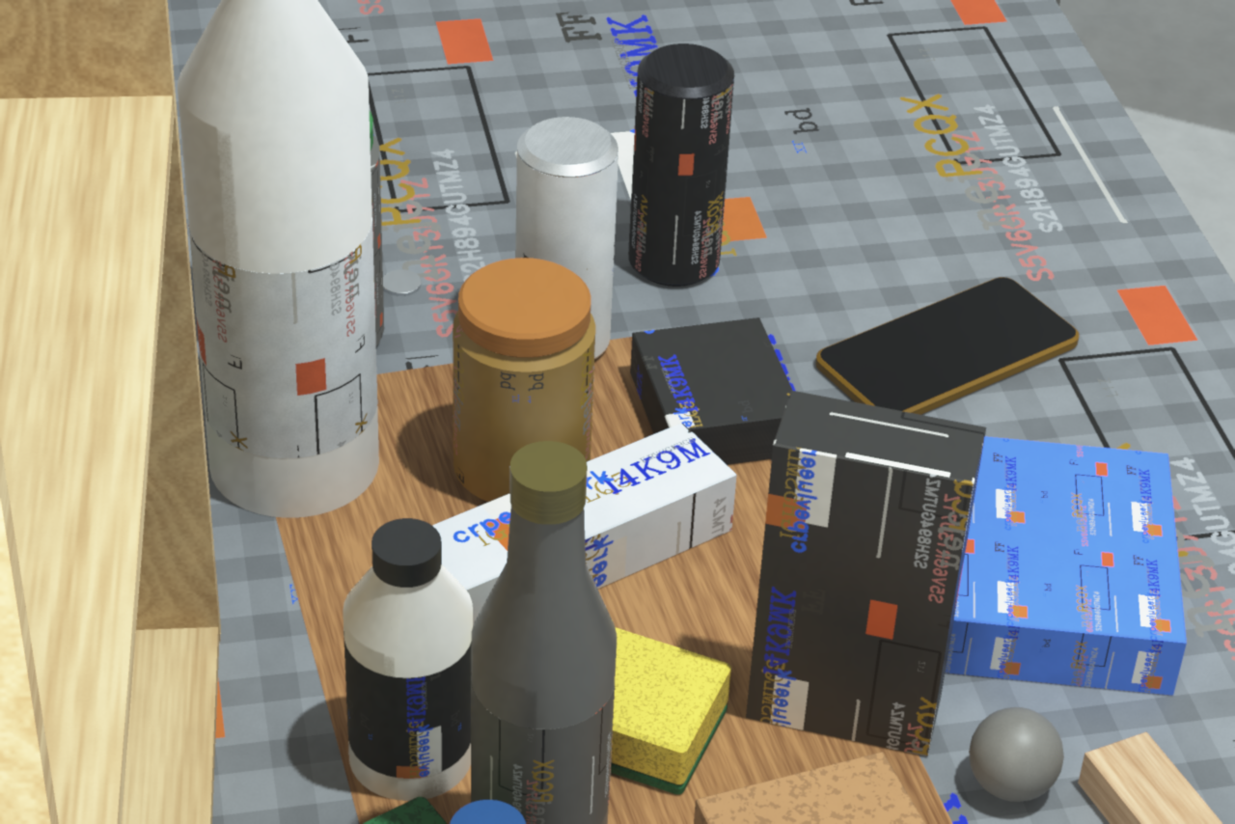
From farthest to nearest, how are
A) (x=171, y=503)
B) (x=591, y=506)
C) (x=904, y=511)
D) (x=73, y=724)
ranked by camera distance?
(x=591, y=506), (x=171, y=503), (x=904, y=511), (x=73, y=724)

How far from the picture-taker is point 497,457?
1.297 metres

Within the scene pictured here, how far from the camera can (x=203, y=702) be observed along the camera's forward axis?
3.932ft

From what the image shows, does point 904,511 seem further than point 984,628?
No

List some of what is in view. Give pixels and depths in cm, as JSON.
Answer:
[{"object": "bottle", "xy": [544, 655], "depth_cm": 103.0}, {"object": "can", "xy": [570, 206], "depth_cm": 134.0}]

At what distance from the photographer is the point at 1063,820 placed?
1176mm

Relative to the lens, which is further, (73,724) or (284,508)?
(284,508)

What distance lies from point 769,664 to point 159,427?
298 mm

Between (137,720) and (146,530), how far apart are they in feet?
0.287

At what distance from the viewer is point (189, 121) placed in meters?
1.181

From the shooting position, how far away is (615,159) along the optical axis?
1342 millimetres

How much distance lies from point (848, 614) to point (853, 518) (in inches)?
2.25

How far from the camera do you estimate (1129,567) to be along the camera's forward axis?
1.253 m

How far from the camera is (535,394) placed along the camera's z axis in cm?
126.8

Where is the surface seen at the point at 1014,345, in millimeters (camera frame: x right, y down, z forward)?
(220, -37, 1431)

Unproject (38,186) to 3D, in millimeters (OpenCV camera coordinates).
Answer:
(-223, -87, 992)

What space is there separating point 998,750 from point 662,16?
2.283 feet

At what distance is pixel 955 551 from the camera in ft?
3.671
